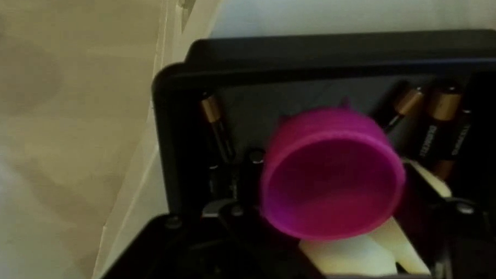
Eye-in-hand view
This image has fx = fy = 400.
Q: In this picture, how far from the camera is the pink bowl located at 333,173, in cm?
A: About 17.3 centimeters
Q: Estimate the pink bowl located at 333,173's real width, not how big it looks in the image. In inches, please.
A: About 2.1 inches
